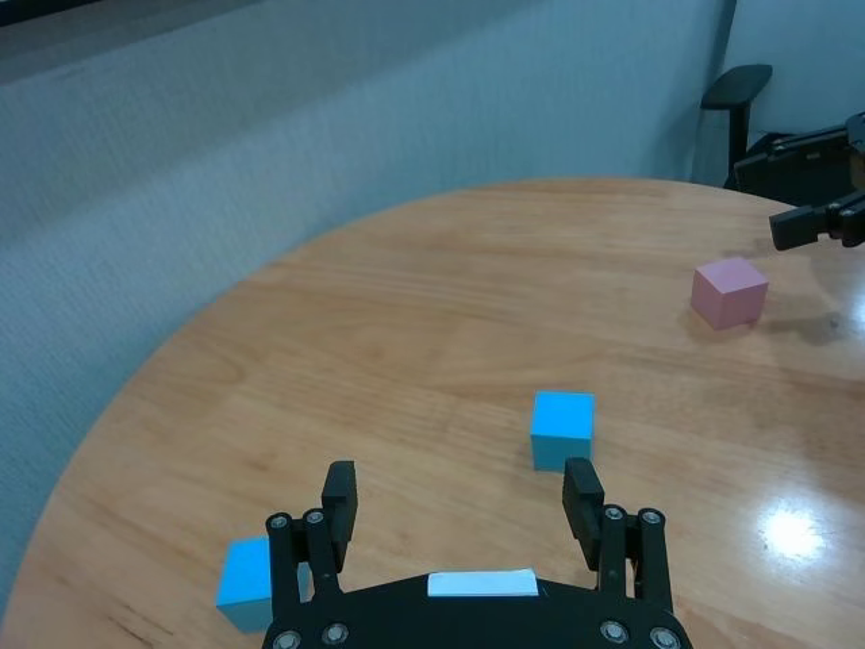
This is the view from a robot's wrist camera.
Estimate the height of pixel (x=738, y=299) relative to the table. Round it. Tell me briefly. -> Measured up from the table, pixel (x=738, y=299) is at 2 cm.
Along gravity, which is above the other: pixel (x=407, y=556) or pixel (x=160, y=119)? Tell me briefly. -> The one that's higher is pixel (x=160, y=119).
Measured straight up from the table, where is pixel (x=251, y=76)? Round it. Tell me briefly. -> Pixel (x=251, y=76) is 16 cm above the table.
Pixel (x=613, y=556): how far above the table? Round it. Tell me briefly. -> Measured up from the table, pixel (x=613, y=556) is at 11 cm.
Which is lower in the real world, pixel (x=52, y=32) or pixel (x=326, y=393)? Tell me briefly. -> The one that's lower is pixel (x=326, y=393).
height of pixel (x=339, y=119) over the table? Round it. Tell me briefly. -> Relative to the table, the height of pixel (x=339, y=119) is 9 cm.
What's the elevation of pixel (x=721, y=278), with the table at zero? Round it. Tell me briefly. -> Measured up from the table, pixel (x=721, y=278) is at 3 cm.
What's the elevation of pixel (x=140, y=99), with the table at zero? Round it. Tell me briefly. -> Relative to the table, the height of pixel (x=140, y=99) is 17 cm.
